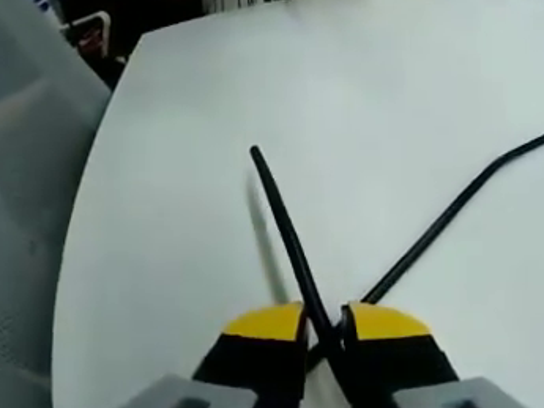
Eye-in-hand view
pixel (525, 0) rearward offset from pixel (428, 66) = 12 cm
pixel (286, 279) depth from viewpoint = 16 cm
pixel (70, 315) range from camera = 16 cm
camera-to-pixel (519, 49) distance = 26 cm
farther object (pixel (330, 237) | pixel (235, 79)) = pixel (235, 79)
